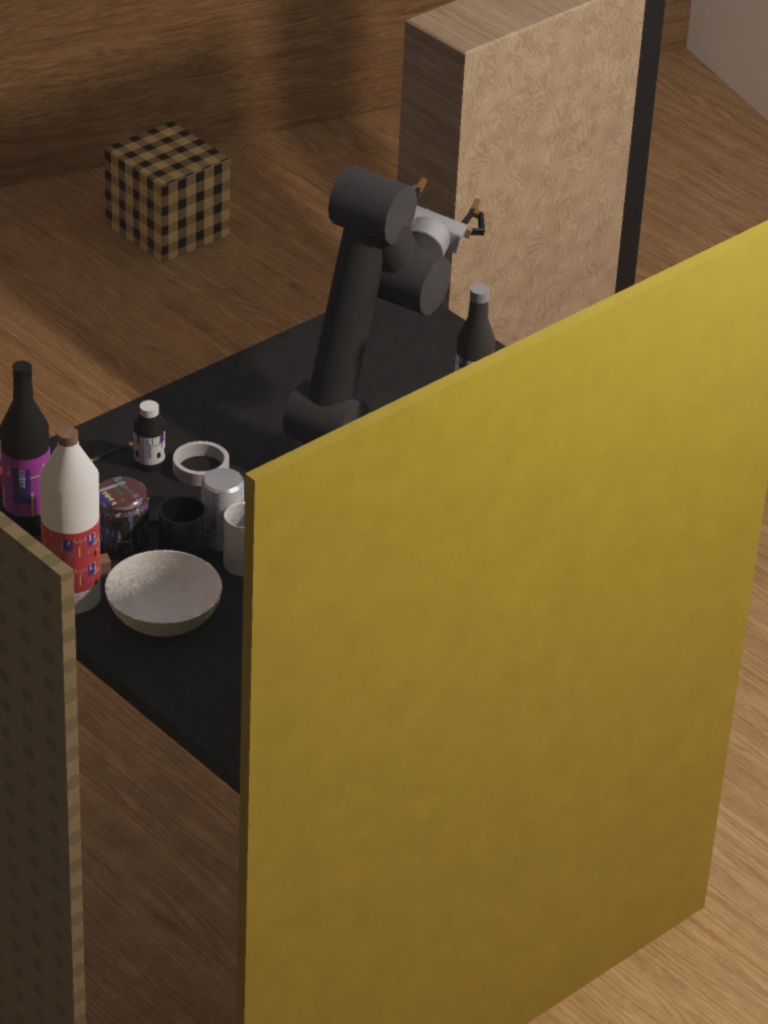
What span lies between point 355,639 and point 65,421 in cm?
238.7

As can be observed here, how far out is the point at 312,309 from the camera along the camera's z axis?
6947mm

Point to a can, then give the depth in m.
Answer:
(218,500), 4.676 m

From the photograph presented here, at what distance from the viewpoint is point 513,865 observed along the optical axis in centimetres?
491.0

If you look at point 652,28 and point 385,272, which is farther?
point 652,28

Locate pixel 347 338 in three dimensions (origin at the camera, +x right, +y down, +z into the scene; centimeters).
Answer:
(-5.8, -27.4, 476.3)

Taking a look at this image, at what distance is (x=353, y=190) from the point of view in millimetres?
4685

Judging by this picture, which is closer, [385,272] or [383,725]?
[383,725]

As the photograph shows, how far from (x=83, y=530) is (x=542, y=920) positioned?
111.9 centimetres

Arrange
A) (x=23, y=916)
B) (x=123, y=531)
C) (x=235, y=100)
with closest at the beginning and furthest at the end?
(x=23, y=916), (x=123, y=531), (x=235, y=100)

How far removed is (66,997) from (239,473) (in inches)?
35.32

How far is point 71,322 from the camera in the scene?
686.3 centimetres

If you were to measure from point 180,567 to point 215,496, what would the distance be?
125mm

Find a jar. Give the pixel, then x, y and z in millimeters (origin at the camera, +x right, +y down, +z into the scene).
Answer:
(123, 516), at (-404, 7, 4672)

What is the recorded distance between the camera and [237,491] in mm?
4678

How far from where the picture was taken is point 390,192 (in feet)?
15.317

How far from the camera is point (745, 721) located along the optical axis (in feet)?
19.233

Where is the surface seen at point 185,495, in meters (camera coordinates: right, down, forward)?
(-0.310, -0.026, 4.697)

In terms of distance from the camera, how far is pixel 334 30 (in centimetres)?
748.3
